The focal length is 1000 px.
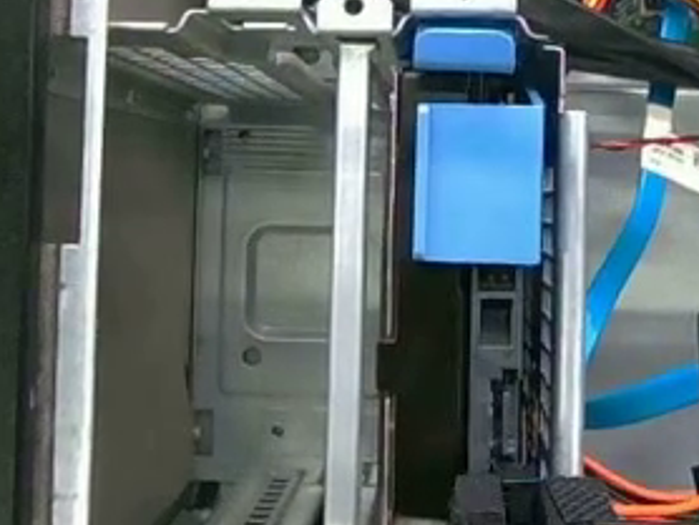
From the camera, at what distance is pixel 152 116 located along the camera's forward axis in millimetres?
265

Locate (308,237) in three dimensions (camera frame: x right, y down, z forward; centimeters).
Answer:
(-1.3, -0.8, 32.1)

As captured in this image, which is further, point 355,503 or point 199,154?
point 199,154

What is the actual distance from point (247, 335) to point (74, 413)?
16.4 cm

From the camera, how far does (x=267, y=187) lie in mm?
321

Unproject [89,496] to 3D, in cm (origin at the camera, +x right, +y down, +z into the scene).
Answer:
(-3.9, 3.5, 16.2)

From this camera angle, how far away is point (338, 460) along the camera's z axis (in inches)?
6.72

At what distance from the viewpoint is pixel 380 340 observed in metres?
0.17

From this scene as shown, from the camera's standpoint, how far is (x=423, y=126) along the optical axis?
16.0 cm

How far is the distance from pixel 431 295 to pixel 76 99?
6.4cm

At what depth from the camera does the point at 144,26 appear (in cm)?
16.4

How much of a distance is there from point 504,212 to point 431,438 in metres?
0.04

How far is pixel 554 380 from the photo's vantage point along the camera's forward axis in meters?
0.17

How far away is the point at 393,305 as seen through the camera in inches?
6.64

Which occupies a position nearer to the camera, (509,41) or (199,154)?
(509,41)

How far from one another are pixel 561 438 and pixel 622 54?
0.11m

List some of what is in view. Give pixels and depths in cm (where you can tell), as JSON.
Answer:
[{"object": "grey drive cage", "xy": [267, 282], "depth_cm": 32.3}, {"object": "orange-and-red power cable", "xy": [680, 518]}, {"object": "disk", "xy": [478, 184], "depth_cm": 16.1}]

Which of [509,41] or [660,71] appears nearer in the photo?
[509,41]
